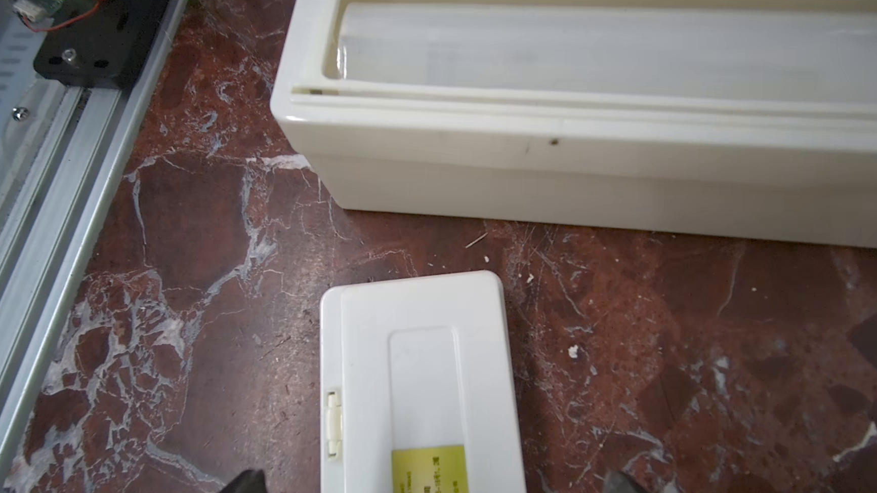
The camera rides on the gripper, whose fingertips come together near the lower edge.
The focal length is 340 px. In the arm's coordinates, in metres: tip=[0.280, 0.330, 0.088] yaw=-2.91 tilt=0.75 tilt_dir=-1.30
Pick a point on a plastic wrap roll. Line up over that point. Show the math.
Plastic wrap roll: pixel (612, 48)
Spot straight below the gripper: (436, 458)
Offset right in the picture ≈ 0.071 m
Offset up in the picture ≈ 0.147 m
Picture right, in the arm's axes = (cos(yaw), sin(yaw)) = (cos(-2.91), sin(-2.91)) = (-0.973, -0.230)
Picture up, in the arm's axes = (-sin(yaw), cos(yaw)) = (0.230, -0.973)
Move = offset right × picture right + offset up × picture up = 0.071 × (-0.973, -0.230) + 0.147 × (0.230, -0.973) = (-0.035, -0.159) m
Target = tip + move = (0.280, 0.330) + (-0.035, -0.159) = (0.245, 0.171) m
Length of the move = √((-0.035)² + (-0.159)²) = 0.163 m
Lined up before the move (within 0.02 m)? 0.163 ≥ 0.02, so no
